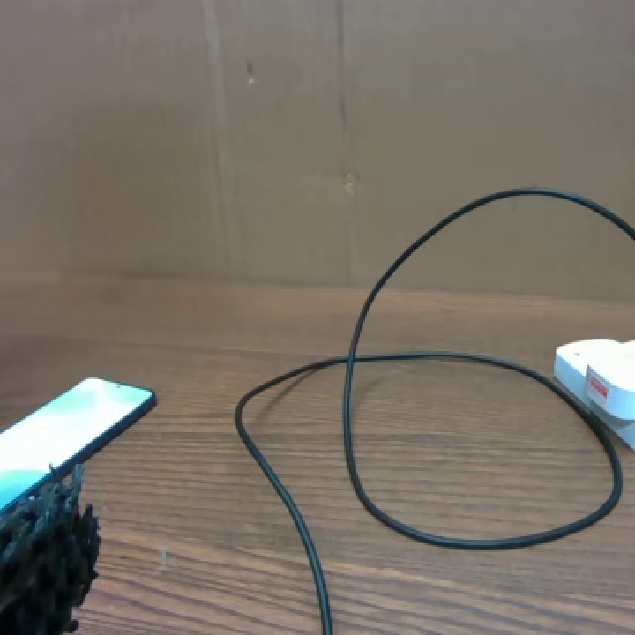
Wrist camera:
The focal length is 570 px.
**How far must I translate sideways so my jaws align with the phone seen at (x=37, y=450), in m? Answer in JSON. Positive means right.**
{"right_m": -0.239}

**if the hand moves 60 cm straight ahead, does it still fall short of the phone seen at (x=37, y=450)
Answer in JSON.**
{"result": false}

